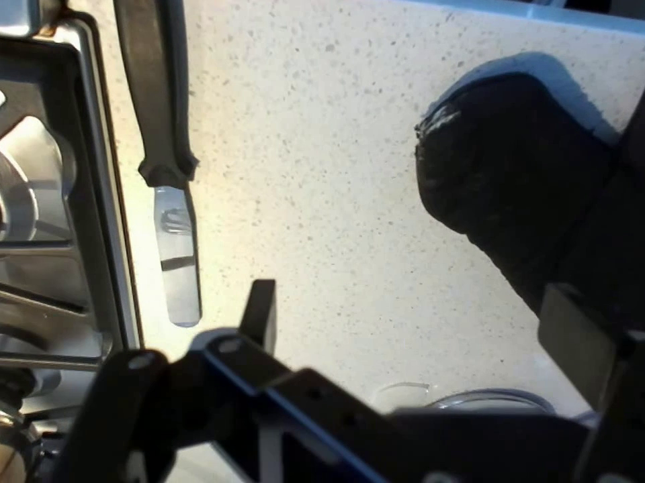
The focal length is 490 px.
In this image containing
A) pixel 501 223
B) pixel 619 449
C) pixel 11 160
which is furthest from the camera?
pixel 11 160

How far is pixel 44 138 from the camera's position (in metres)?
0.346

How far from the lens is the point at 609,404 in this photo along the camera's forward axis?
90 mm

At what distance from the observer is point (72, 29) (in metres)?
0.267

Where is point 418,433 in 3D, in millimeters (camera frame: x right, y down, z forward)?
(17, 33, 86)

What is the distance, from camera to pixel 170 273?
400 mm

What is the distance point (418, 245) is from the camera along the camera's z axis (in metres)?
0.395

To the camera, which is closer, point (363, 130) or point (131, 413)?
point (131, 413)

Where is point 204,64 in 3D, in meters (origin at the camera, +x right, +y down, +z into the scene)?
(-0.070, -0.106, 0.293)

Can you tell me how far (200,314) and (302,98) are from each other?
0.223 m

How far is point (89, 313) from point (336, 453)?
0.371 meters

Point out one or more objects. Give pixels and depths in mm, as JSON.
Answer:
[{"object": "knife", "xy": [160, 108], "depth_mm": 293}]

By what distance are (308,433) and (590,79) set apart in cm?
30.9

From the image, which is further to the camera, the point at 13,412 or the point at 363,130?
the point at 13,412

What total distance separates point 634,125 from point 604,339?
24.3 centimetres

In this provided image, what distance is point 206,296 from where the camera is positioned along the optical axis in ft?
1.395

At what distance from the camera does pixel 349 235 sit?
0.386 m

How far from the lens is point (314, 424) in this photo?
0.083 m
